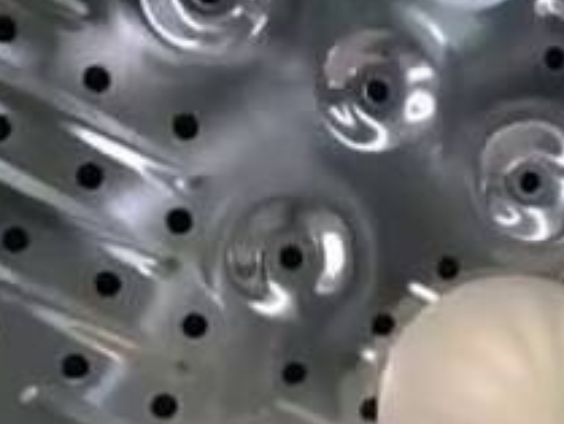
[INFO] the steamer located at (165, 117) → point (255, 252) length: 4.2 centimetres
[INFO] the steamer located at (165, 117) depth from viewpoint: 24.6 centimetres
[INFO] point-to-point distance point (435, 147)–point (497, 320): 5.4 centimetres
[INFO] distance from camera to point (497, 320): 22.3 centimetres
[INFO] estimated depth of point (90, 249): 24.6 centimetres
